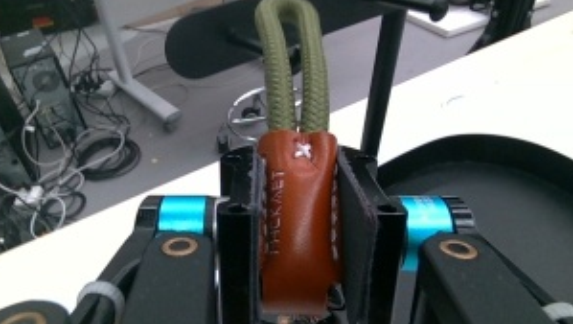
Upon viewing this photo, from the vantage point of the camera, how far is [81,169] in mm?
1381

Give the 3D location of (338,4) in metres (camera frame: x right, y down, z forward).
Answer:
(0.022, -0.067, 0.179)

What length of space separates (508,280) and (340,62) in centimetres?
189.6

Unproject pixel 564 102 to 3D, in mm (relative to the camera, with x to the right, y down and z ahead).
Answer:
(275, -59, 432)

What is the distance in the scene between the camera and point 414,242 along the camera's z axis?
81 millimetres

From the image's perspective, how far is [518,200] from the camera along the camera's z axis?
333 millimetres

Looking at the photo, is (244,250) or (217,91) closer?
(244,250)

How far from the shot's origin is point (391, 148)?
0.392 meters

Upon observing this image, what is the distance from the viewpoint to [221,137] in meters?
1.521

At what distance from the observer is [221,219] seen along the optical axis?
76 mm

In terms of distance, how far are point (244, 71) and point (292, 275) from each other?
73.85 inches

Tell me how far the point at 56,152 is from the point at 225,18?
1.565 m

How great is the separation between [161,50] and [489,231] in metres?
2.063

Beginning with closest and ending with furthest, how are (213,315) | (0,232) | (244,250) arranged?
(213,315) < (244,250) < (0,232)

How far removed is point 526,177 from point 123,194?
121.3 cm

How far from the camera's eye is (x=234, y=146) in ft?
4.885

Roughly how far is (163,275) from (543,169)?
0.355m

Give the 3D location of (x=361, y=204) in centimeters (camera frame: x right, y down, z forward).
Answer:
(1.4, 0.8, 8.0)

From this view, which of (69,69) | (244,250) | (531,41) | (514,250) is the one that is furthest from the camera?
(69,69)

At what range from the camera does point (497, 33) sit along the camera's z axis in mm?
1366

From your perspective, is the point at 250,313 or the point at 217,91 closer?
the point at 250,313

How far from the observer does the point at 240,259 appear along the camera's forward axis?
0.254 feet

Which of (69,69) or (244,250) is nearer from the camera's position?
(244,250)
